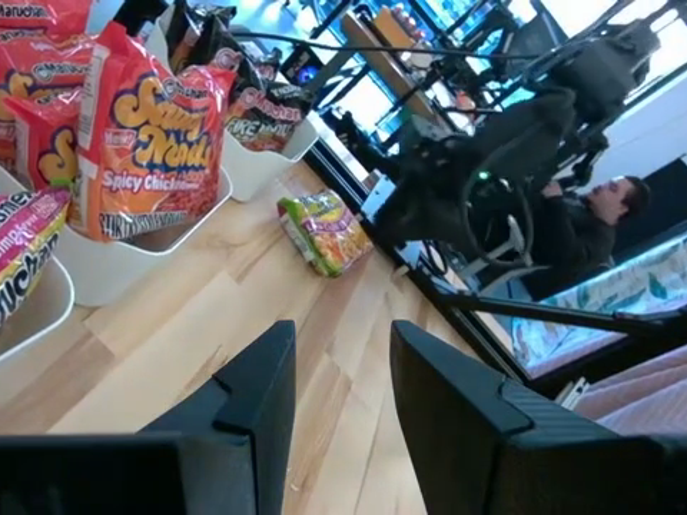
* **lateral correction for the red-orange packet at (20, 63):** Left
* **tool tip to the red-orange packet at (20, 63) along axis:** 18.2 centimetres
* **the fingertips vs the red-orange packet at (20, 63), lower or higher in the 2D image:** Lower
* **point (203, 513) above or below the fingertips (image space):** Below
